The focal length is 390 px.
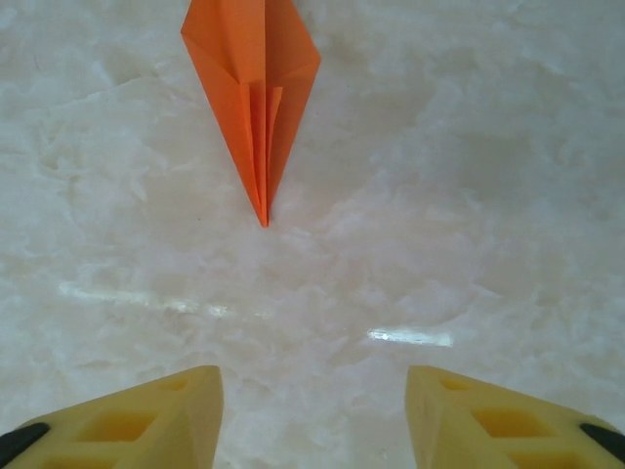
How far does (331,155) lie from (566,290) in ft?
0.61

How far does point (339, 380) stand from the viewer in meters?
0.25

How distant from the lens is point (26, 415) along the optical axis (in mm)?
243

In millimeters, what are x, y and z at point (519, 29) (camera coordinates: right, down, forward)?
(154, -156, 283)

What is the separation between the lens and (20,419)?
0.24m

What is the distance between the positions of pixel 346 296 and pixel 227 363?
0.09m

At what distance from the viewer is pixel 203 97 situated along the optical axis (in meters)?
0.27

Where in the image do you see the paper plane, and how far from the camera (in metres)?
(252, 88), 0.260 metres

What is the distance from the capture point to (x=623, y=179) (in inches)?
10.62

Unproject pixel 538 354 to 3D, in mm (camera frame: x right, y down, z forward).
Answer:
(150, 77, 253)

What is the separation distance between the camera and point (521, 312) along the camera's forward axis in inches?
10.11

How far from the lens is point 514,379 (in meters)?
0.25

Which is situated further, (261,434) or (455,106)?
(455,106)

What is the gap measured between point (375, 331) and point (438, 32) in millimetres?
222

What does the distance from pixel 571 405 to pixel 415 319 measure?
11.6 cm

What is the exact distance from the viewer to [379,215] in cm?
26.4

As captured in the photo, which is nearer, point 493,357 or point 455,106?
point 493,357
